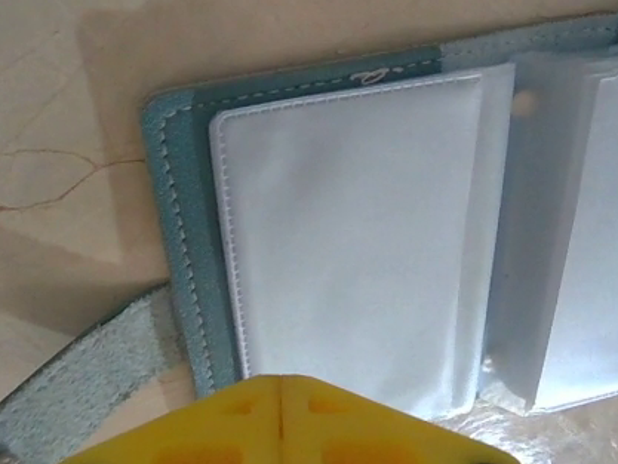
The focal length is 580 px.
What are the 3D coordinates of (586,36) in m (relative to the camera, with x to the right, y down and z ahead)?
(0.057, -0.040, 0.120)

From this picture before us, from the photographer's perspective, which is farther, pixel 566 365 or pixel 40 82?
pixel 566 365

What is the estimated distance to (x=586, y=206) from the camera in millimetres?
124

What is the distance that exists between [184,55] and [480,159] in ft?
0.20

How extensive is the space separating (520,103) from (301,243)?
0.05 m

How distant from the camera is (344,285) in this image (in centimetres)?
12.4

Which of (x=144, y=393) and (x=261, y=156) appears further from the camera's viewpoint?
(x=144, y=393)

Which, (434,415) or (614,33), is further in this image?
(434,415)

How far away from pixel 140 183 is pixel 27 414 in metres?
0.04

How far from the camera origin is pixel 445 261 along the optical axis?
0.13 meters

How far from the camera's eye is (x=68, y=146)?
0.326ft

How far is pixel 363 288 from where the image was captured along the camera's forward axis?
4.96 inches

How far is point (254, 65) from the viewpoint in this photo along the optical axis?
104 mm

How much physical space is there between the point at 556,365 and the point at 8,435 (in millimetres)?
121

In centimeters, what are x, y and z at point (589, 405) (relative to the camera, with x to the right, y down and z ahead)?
(9.1, 5.6, 19.8)

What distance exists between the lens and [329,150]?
107 mm

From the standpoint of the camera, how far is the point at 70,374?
0.11m
